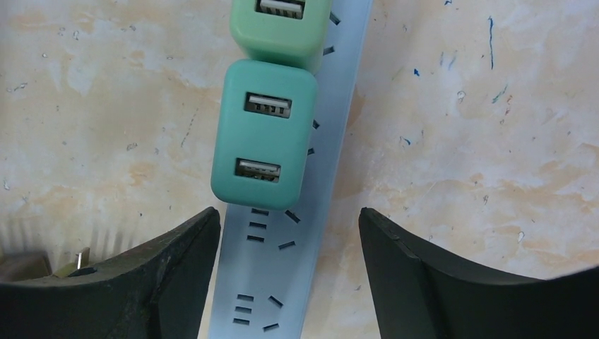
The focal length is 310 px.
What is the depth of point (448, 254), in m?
0.089
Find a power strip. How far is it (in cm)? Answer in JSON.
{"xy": [271, 239], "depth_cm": 13.6}
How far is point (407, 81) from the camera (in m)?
0.152
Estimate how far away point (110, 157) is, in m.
0.158
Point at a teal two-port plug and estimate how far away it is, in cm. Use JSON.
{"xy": [269, 90], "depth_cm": 8.1}
